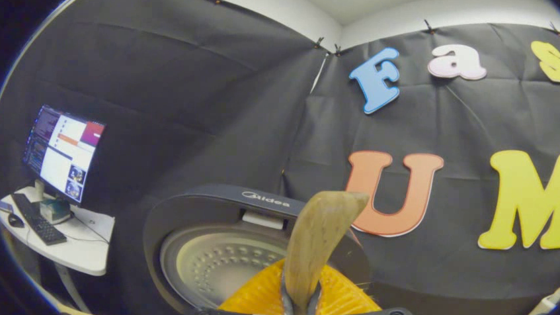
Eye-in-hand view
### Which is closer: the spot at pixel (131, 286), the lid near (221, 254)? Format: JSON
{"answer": "lid near (221, 254)"}

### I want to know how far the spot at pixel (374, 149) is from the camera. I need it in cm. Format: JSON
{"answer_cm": 72.6}

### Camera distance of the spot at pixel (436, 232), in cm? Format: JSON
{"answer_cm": 44.5}

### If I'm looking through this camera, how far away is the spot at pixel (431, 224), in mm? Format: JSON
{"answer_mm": 469}

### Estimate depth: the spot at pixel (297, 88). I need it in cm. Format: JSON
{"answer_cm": 97.8}

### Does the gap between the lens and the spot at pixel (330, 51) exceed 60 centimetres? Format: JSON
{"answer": true}

